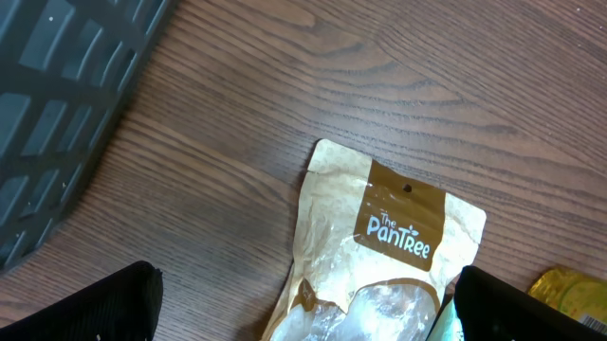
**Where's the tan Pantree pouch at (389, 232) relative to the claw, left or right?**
Pretty sure it's right.

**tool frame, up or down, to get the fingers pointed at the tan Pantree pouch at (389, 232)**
It's down.

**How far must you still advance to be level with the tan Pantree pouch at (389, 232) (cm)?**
Close to 10.3 centimeters.

